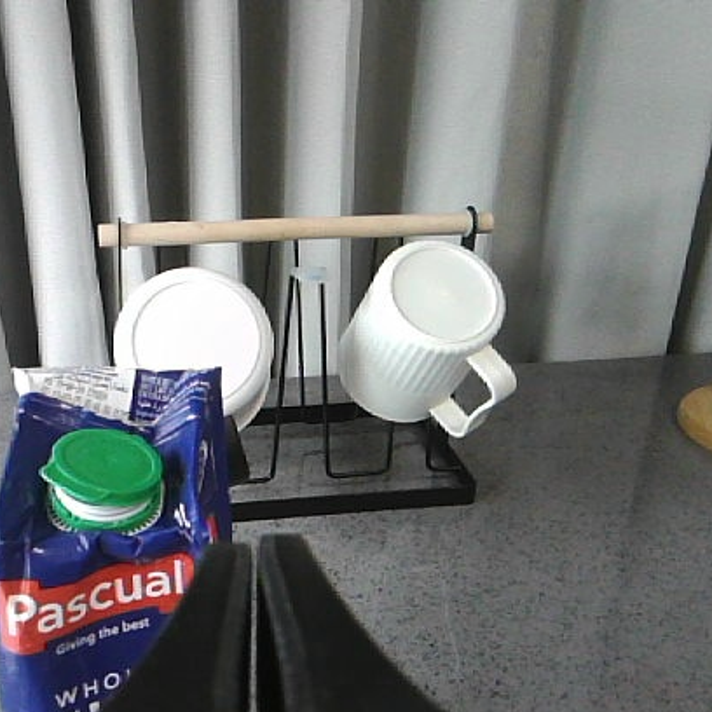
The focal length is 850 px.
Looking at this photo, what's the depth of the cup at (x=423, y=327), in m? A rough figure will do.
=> 0.48 m
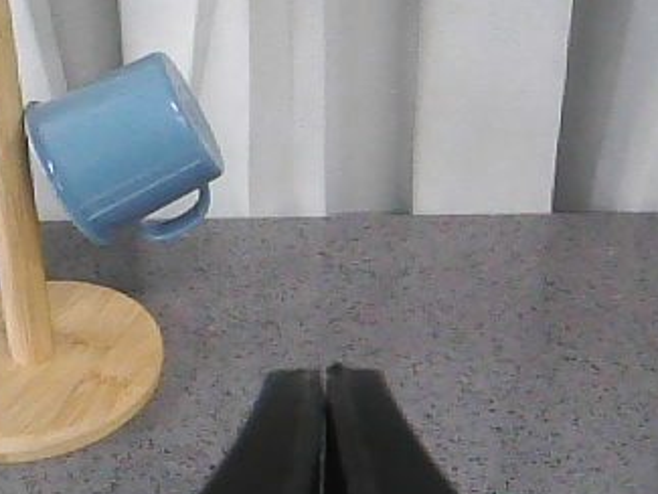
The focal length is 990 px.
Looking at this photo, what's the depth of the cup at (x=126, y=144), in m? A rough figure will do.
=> 0.44 m
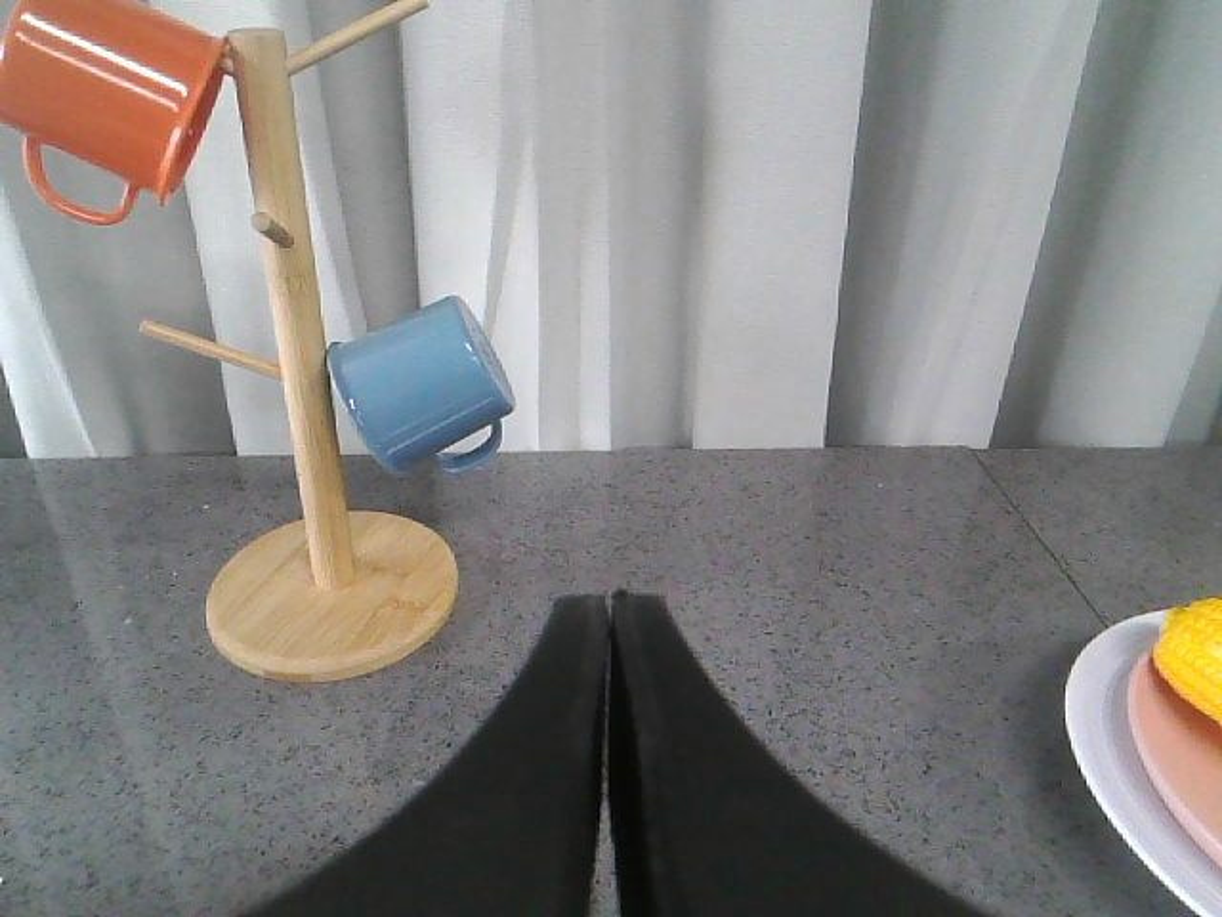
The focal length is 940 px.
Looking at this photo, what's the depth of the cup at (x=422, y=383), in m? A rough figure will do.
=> 0.45 m
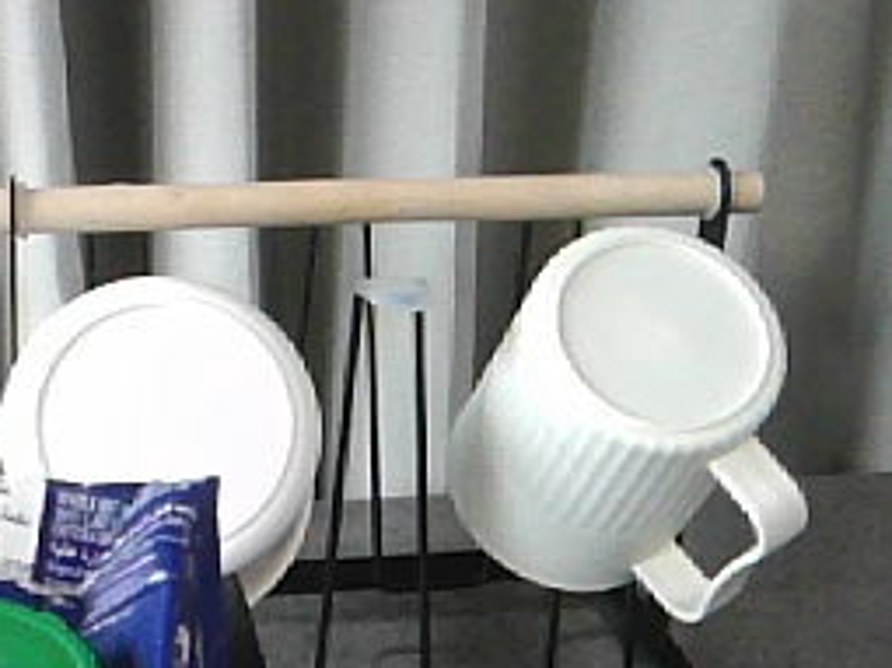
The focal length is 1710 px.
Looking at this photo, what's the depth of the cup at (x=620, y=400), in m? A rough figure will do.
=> 0.48 m
